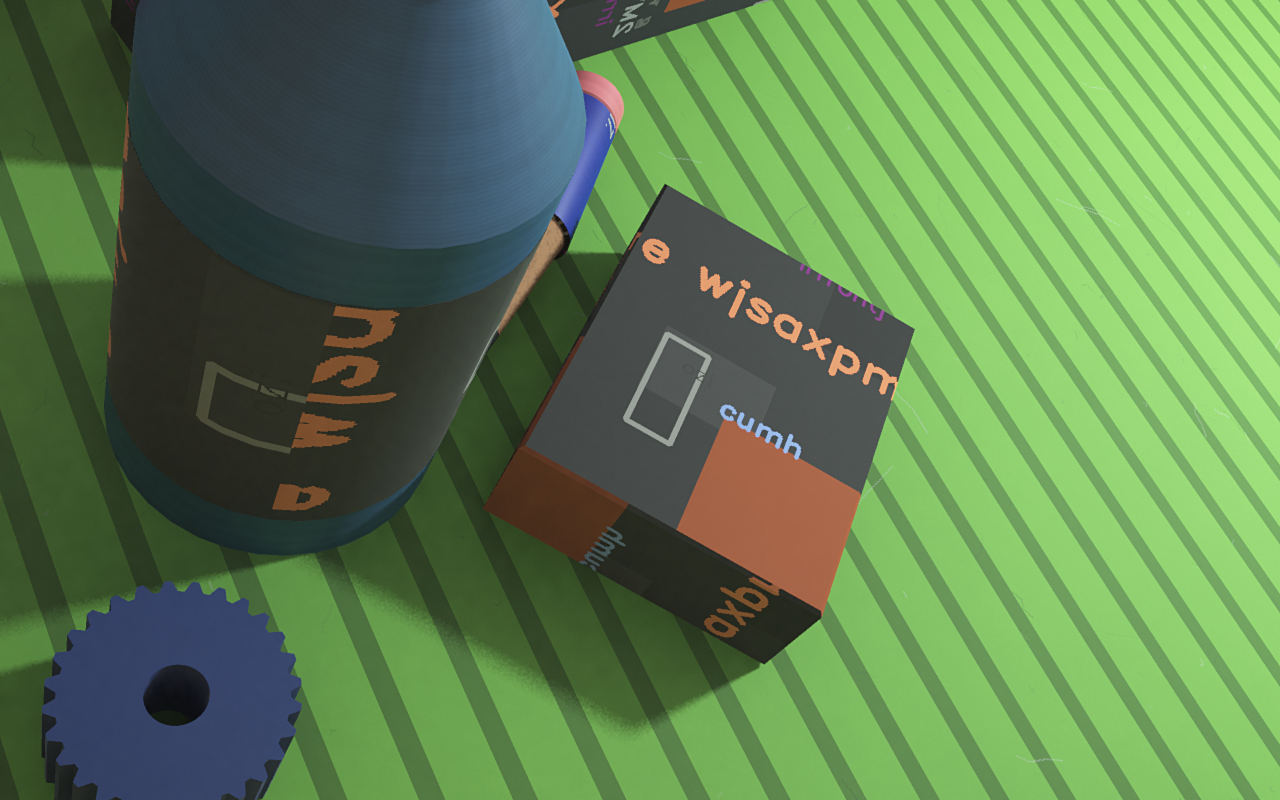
The gear seen at x=173, y=673 lies at roughly 212mm from the camera.
distance from the gear seen at x=173, y=673 to the box seen at x=711, y=429 is roughly 111mm
Checking the spot at x=967, y=358 against the box seen at x=711, y=429, the one with less depth is the box seen at x=711, y=429.
Measured from the camera, the spot at x=829, y=539 is 262mm away.
The camera is separated from the spot at x=499, y=503 by 264mm.
